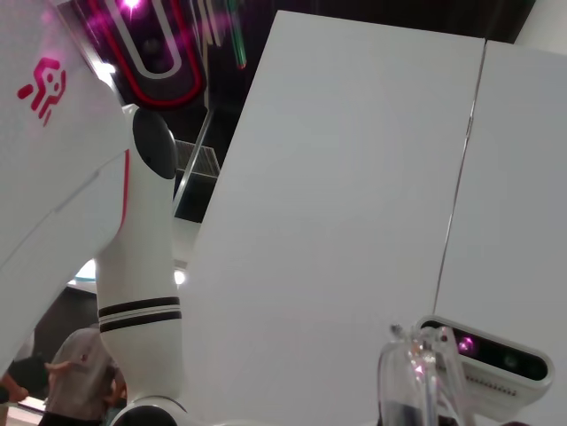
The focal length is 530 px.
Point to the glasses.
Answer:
(416,369)

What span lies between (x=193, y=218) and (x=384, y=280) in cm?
376.2

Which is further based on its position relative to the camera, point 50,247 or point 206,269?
point 206,269

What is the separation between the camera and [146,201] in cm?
45.2

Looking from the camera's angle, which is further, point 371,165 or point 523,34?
point 523,34

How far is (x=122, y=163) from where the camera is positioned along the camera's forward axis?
0.385 meters

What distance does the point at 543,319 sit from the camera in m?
0.805

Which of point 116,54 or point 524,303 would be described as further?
point 524,303

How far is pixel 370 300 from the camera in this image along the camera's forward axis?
826 millimetres

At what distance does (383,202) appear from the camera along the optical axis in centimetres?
88.4

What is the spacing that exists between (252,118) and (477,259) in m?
0.444

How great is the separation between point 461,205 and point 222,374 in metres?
0.461

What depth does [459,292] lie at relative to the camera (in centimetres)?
82.7

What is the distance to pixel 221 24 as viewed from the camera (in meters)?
3.281

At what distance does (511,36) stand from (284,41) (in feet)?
6.428

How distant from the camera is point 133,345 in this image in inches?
18.13

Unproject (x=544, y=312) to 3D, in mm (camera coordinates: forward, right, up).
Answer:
(808, 380, -146)

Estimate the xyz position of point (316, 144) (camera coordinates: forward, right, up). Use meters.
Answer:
(0.921, 0.046, 0.122)
